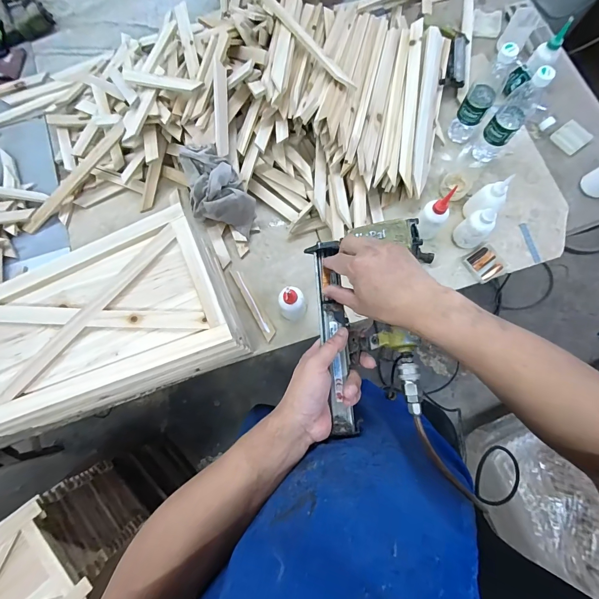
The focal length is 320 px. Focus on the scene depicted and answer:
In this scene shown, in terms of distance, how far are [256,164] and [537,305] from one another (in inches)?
52.11

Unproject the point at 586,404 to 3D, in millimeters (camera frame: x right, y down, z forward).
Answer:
(247, 90, 277)

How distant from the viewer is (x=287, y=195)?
2.627ft

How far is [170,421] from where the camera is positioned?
4.536 feet

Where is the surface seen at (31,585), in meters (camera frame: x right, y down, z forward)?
(-0.538, 0.575, 0.647)

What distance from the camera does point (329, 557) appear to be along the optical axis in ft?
0.827

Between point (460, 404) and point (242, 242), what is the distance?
110.6 cm

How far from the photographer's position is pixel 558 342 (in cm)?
137.2

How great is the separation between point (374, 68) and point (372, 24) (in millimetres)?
133

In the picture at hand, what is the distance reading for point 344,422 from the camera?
0.383 metres

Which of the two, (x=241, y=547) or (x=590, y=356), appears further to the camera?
(x=590, y=356)

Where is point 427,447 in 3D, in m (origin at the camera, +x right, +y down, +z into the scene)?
(0.151, 0.175, 0.380)

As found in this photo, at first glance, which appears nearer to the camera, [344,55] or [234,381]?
[344,55]

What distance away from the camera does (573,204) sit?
78.4 cm

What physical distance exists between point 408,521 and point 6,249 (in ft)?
3.300

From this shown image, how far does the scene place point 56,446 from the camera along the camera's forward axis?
4.312 feet

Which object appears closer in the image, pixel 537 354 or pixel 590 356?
pixel 537 354

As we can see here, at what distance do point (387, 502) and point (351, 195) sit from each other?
25.15 inches

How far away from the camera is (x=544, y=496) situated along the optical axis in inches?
35.50

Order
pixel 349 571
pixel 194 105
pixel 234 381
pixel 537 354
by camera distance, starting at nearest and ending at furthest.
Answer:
pixel 349 571 < pixel 537 354 < pixel 194 105 < pixel 234 381

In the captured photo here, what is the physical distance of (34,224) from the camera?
80.0cm

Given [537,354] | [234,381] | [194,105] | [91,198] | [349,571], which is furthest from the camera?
[234,381]

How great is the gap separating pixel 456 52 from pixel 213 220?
30.51 inches
